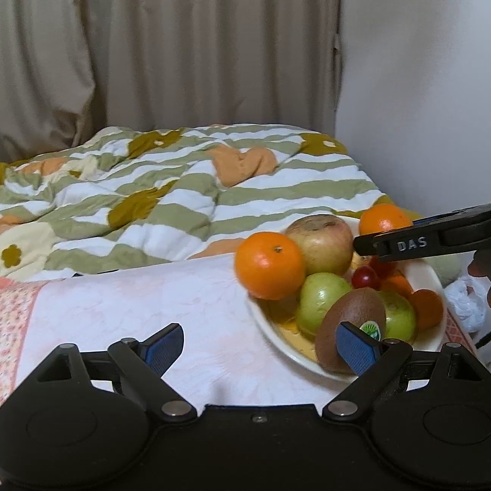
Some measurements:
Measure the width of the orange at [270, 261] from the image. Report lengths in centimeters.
About 6 cm
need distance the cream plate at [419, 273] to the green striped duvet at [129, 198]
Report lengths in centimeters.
About 69 cm
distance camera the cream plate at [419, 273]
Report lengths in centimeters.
About 28 cm
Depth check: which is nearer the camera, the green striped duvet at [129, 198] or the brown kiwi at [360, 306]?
The brown kiwi
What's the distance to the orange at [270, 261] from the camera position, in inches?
About 8 in
